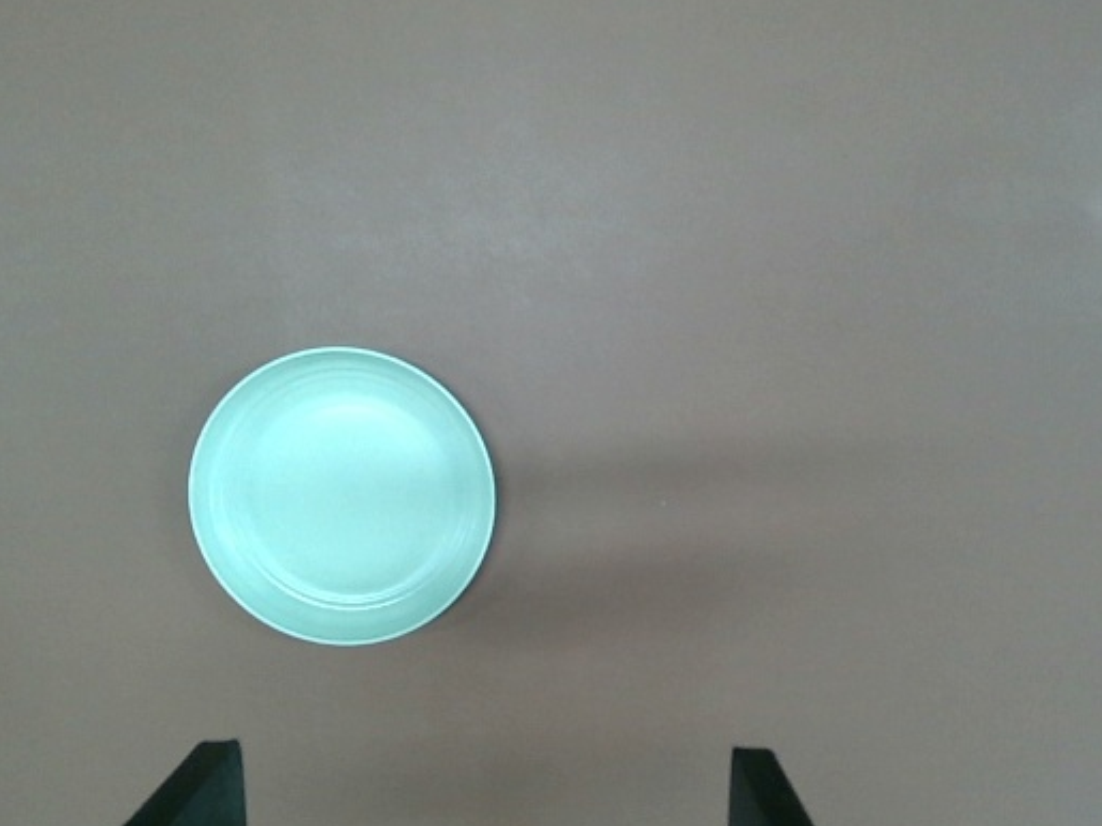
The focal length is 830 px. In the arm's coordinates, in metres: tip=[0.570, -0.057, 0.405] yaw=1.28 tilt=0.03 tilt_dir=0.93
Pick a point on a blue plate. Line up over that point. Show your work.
Blue plate: at (341, 491)
Where the gripper would land: (510, 476)
Error right in the picture ≈ -0.114 m
Error up in the picture ≈ -0.008 m
Picture right, in the arm's axes = (cos(yaw), sin(yaw)) = (cos(1.28), sin(1.28)) = (0.287, 0.958)
Picture up, in the arm's axes = (-sin(yaw), cos(yaw)) = (-0.958, 0.287)
Move = error right * picture right + error up * picture up = -0.114 * (0.287, 0.958) + (-0.008) * (-0.958, 0.287) = (-0.025, -0.112) m
Goal = tip + move = (0.570, -0.057) + (-0.025, -0.112) = (0.545, -0.169) m
Distance to move = sqrt((-0.025)^2 + (-0.112)^2) = 0.115 m
Lined up to begin with (within 0.02 m)? 0.115 >= 0.02, so no
